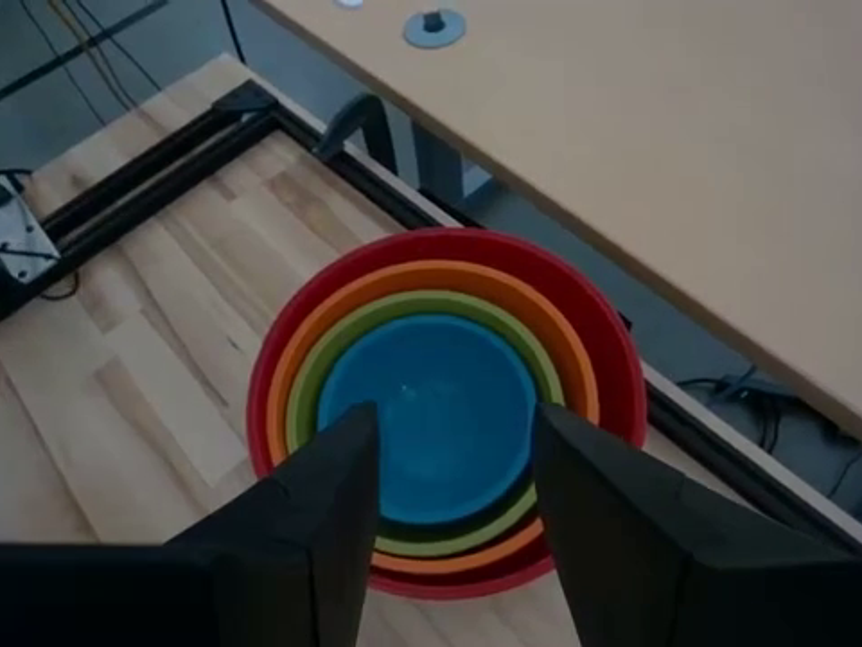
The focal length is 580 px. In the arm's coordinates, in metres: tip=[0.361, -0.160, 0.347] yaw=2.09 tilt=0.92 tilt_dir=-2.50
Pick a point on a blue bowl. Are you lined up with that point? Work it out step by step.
Blue bowl: at (424, 407)
Spot straight below the gripper: (484, 593)
Error right in the image: about -0.038 m
Error up in the image: about 0.139 m
Image right, in the arm's axes = (cos(yaw), sin(yaw)) = (cos(2.09), sin(2.09)) = (-0.496, 0.868)
Image up, in the arm's axes = (-sin(yaw), cos(yaw)) = (-0.868, -0.496)
Move = error right * image right + error up * image up = -0.038 * (-0.496, 0.868) + 0.139 * (-0.868, -0.496) = (-0.102, -0.102) m
Goal = tip + move = (0.361, -0.160) + (-0.102, -0.102) = (0.259, -0.262) m
Length of the move = sqrt((-0.102)^2 + (-0.102)^2) = 0.144 m
Lined up (within 0.02 m)? 0.144 >= 0.02, so no
